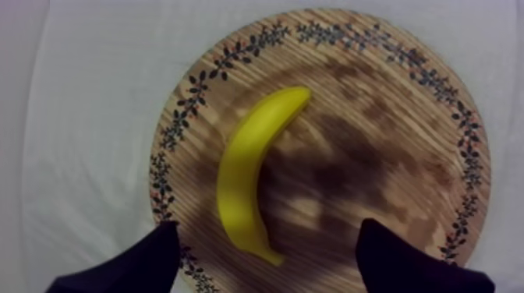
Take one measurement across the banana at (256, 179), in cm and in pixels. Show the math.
Real span ≈ 15.2 cm
Opposite edges: (244, 250), (271, 94)
Apparent span = √((271 − 244)² + (250 − 94)²) = 158 px
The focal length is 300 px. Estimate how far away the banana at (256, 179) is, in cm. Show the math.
Distance = focal length × real span / apparent span = 300 × 15.2 / 158 = 28.9 cm
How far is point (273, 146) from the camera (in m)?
0.283
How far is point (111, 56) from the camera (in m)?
0.327
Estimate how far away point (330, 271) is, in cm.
28.3
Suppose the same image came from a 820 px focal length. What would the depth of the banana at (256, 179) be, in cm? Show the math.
Distance = focal length × real span / apparent span = 820 × 15.2 / 158 = 78.9 cm
